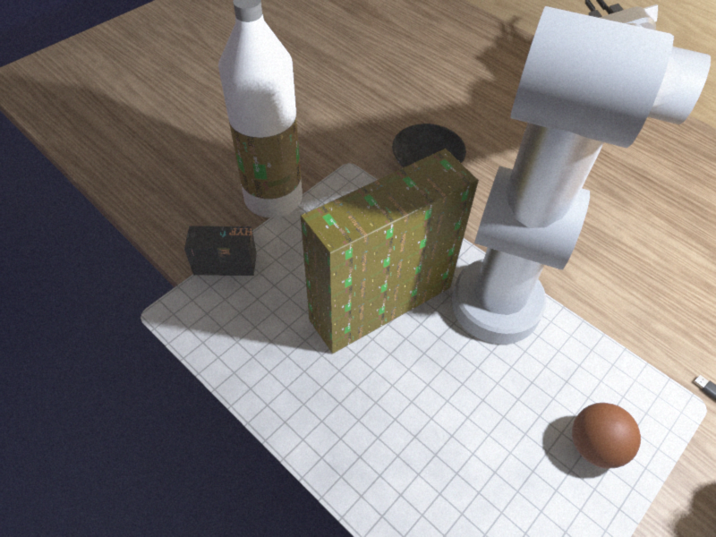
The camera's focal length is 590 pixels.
Estimate how far from the lens the plug @ (706, 387) is.

Approximately 724 mm

Is it the bowl @ (426, 143) or the box @ (385, 247) that's closer to the camera?

The box

How far away does the ball @ (606, 435) sit from the point where this was shot?

Approximately 626 mm

Roughly how far is the plug @ (706, 387) from the spot at pixel (434, 277) in the actual scene?

Approximately 354 mm

